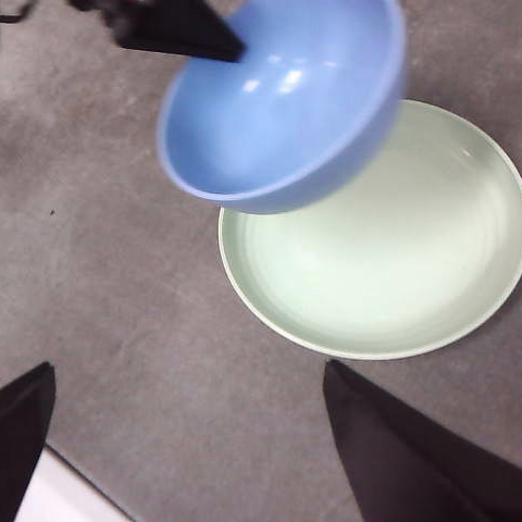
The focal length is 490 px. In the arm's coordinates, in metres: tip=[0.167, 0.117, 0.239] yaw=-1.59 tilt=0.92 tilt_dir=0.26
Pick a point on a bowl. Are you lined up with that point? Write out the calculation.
Bowl: pixel (289, 98)
Spot straight below the gripper: (304, 468)
Error right in the picture: about 0.024 m (measured parallel to the ground, though from here the point appears left of the landing spot)
Error up in the picture: about 0.189 m
Picture right, in the arm's axes = (cos(yaw), sin(yaw)) = (cos(-1.59), sin(-1.59)) = (-0.019, -1.000)
Picture up, in the arm's axes = (-sin(yaw), cos(yaw)) = (1.000, -0.019)
Move = error right * picture right + error up * picture up = 0.024 * (-0.019, -1.000) + 0.189 * (1.000, -0.019) = (0.189, -0.028) m
Target = tip + move = (0.167, 0.117) + (0.189, -0.028) = (0.356, 0.089) m
Length of the move = sqrt(0.189^2 + (-0.028)^2) = 0.191 m
Lined up (within 0.02 m)? 0.191 >= 0.02, so no
